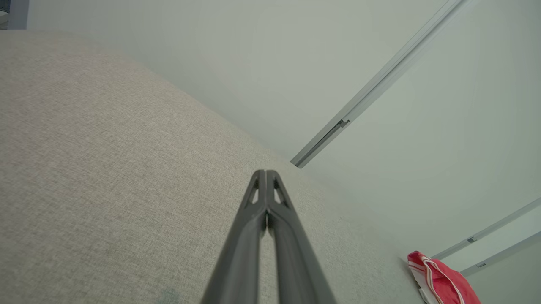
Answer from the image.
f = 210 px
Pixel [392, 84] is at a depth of 60.5 centimetres.
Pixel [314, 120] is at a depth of 70.1 centimetres.
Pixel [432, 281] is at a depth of 40.6 centimetres.
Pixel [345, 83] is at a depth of 62.3 centimetres.
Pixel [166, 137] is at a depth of 26.5 centimetres.
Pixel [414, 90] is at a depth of 61.1 centimetres.
